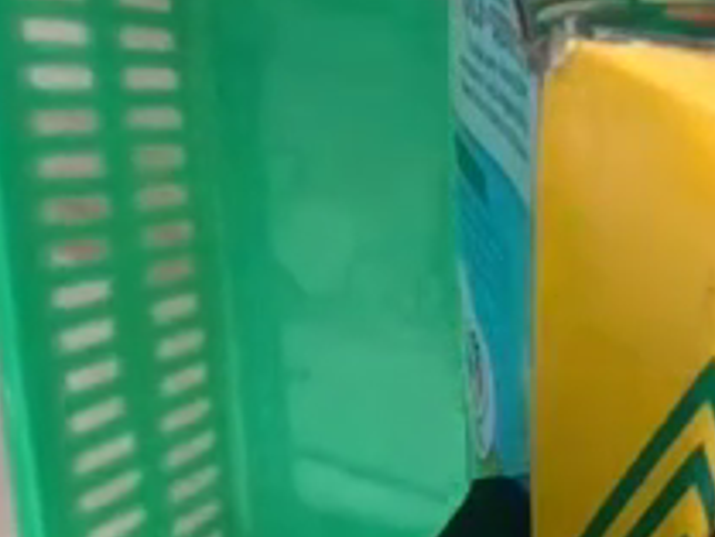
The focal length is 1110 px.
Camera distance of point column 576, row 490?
About 0.070 m
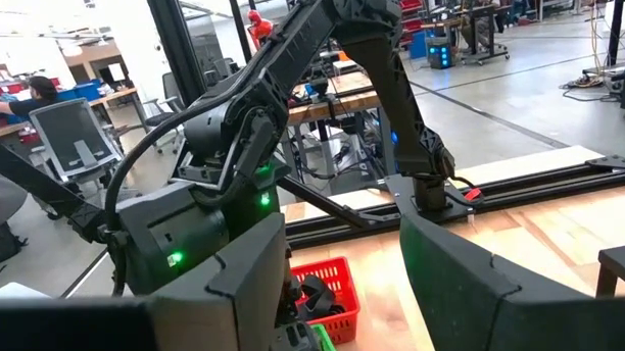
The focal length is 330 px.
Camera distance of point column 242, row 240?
About 0.083 m
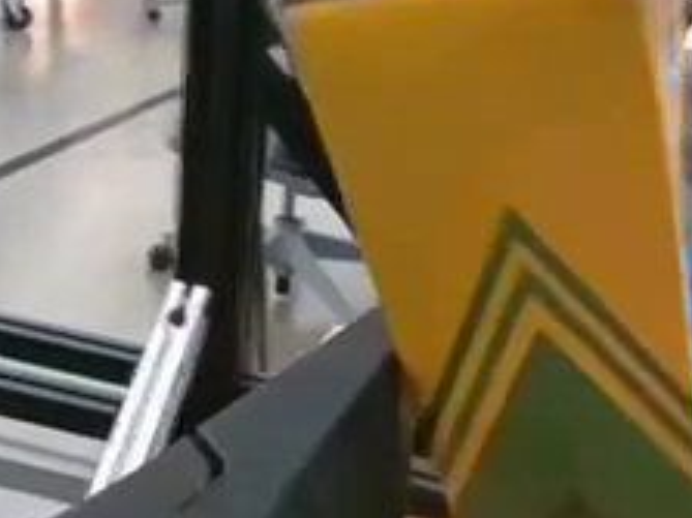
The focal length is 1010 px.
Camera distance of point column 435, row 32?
About 0.070 m
